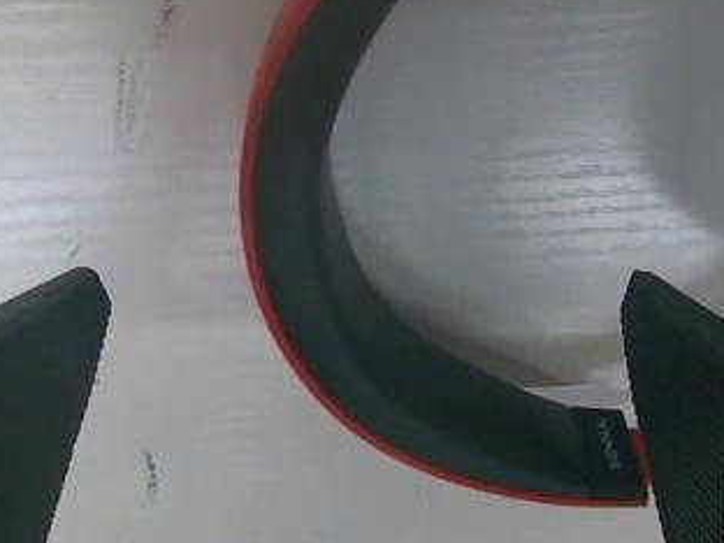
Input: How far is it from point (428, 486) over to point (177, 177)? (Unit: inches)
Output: 4.6 inches
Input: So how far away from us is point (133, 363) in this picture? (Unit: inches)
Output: 9.3 inches
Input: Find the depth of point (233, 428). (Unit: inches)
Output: 9.8 inches
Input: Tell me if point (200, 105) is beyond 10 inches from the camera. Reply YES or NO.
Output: NO
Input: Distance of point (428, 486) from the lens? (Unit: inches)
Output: 10.5 inches
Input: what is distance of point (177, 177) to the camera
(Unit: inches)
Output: 8.4 inches
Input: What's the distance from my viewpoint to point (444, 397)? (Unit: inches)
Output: 8.8 inches
